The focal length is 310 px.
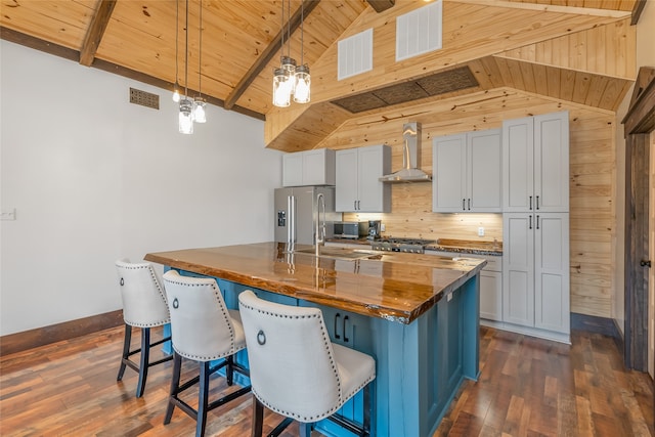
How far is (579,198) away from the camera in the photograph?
11.5 feet

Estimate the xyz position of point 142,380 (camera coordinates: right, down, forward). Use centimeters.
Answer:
(-132, 116, 225)

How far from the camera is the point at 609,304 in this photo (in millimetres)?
3385

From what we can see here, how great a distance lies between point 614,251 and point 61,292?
584cm

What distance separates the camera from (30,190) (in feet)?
10.2

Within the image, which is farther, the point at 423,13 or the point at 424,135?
the point at 424,135

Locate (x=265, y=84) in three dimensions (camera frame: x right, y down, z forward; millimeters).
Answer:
(-920, -1992, 4664)

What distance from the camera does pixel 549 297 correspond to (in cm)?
323

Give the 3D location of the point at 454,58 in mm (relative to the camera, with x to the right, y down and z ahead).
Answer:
(1347, -1688, 3320)

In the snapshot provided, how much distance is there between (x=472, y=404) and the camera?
213cm

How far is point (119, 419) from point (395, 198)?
4107 mm

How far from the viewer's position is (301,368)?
4.03ft

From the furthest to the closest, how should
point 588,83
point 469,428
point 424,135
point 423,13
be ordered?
point 424,135
point 423,13
point 588,83
point 469,428

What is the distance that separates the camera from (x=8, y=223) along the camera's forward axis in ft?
9.82

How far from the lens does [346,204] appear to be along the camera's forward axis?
5.07m

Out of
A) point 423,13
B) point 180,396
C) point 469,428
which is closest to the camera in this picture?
point 469,428

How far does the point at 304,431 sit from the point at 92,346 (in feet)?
9.47

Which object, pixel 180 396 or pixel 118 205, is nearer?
pixel 180 396

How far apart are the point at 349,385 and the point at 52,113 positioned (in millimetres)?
3910

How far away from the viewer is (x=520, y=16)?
2.96m

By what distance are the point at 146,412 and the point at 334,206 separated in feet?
12.4

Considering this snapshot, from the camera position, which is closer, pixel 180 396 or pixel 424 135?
pixel 180 396

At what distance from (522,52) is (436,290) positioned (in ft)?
9.14
